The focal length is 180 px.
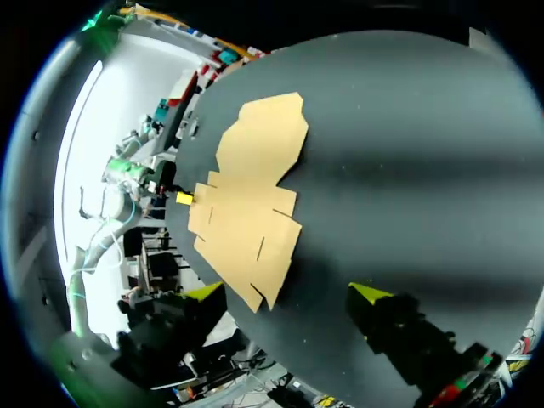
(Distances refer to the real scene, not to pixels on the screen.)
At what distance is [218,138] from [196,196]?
0.18m

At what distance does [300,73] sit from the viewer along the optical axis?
0.28m

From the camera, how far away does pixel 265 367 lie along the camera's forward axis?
889mm

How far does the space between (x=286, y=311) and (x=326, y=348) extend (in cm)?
8.9

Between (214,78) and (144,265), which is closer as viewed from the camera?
(144,265)

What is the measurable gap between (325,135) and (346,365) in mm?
340

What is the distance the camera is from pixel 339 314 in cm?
20.3

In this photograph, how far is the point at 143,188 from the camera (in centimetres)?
39.3

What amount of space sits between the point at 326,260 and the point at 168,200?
778 millimetres

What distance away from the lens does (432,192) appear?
0.15 meters

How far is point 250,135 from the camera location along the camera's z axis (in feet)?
1.12

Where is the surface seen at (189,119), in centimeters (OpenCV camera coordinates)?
(-45.7, -47.9, 68.1)

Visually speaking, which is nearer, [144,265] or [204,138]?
[204,138]

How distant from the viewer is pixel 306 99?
26.2 centimetres

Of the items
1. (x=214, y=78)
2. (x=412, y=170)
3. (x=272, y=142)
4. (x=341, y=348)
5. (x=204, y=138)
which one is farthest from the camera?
(x=214, y=78)

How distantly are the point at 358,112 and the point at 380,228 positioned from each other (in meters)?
0.16

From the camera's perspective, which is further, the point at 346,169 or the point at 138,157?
the point at 138,157

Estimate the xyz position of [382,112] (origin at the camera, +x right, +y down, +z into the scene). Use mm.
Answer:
(133, -142, 182)

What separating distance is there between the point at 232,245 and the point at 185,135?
25.24 inches

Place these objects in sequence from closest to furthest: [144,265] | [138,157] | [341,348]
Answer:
1. [341,348]
2. [144,265]
3. [138,157]

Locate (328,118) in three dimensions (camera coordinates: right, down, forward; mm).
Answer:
(68, -151, 234)

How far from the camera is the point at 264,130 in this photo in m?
0.31

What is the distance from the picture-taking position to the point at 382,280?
0.18 m
